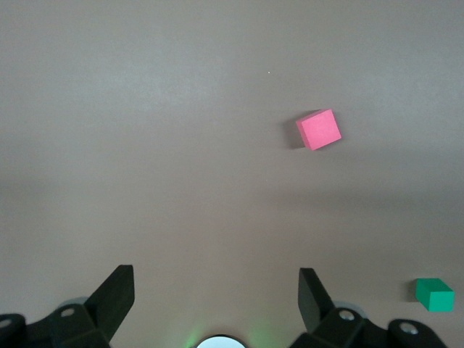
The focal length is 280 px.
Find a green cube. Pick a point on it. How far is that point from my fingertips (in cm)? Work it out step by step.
Where the fingertips would meet: pixel (216, 283), depth: about 16.4 cm
Green cube: pixel (433, 293), depth: about 60.0 cm
Forward = object depth - fingertip depth = 60.0 - 16.4 = 43.6 cm
Right of the fingertips: about 44.0 cm
Down from the fingertips: about 19.0 cm
Straight-line distance = sqrt(forward^2 + right^2 + down^2) = sqrt(43.6^2 + 44.0^2 + 19.0^2) = 64.8 cm
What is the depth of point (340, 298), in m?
0.67
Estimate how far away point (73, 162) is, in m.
0.62
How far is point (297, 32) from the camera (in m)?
0.54
